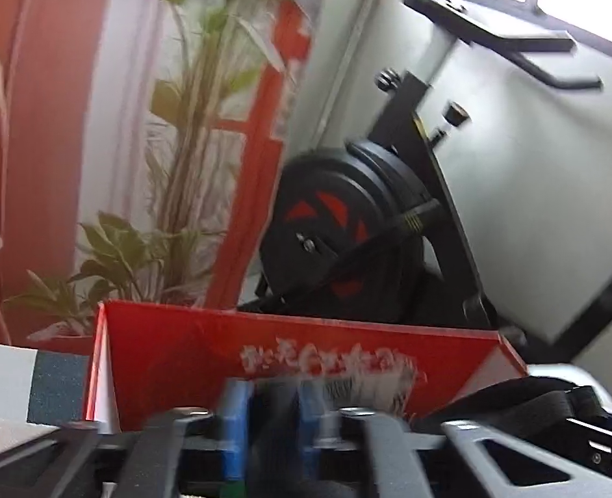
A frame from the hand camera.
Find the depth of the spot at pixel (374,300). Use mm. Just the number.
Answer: 1113
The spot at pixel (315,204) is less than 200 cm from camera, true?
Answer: Yep
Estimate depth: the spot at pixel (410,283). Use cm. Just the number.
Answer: 106.3
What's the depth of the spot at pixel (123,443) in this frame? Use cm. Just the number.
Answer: 8.6
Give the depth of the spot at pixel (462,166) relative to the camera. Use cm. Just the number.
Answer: 121.7
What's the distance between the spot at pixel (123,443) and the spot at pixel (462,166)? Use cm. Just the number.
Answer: 124.4
